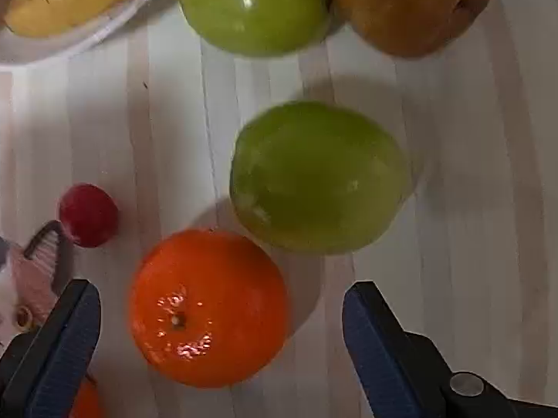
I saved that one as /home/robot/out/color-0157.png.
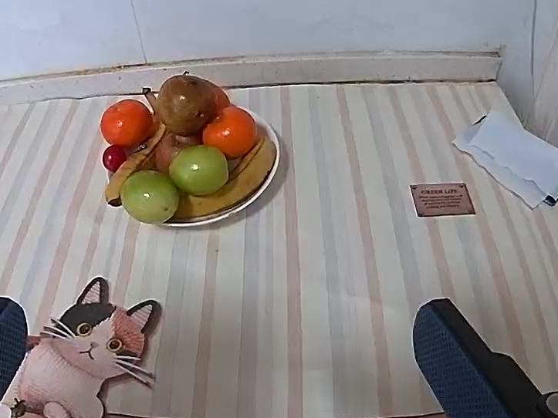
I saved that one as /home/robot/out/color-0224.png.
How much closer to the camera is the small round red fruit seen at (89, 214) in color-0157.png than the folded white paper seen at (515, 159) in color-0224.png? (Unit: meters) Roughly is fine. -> 0.32
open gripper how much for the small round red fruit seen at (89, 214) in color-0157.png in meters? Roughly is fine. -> 0.03
